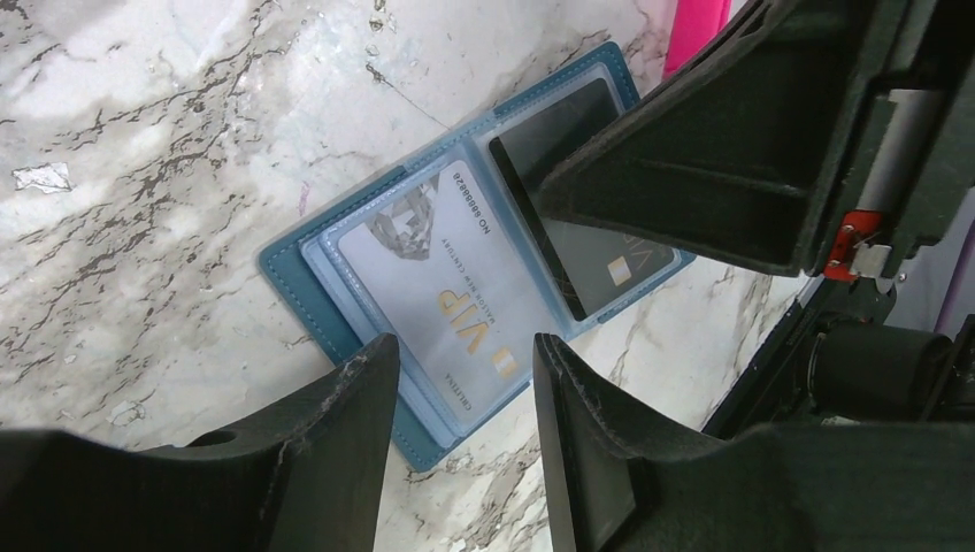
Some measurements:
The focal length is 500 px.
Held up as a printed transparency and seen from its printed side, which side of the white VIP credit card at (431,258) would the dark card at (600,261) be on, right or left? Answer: right
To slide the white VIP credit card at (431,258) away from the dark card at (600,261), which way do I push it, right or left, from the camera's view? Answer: left
